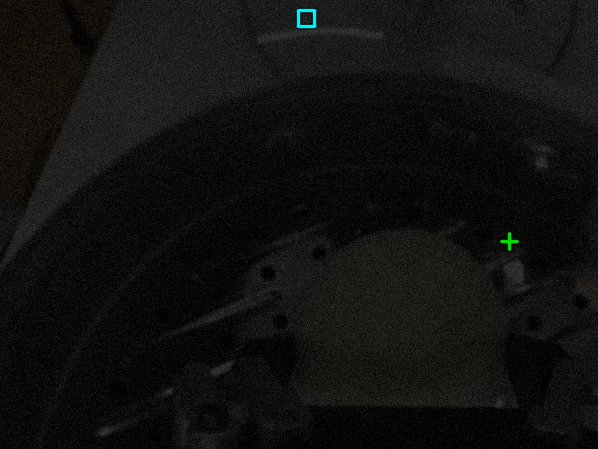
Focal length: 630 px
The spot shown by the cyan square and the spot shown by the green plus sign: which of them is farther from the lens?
the spot shown by the cyan square

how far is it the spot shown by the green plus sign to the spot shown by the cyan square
0.299 metres

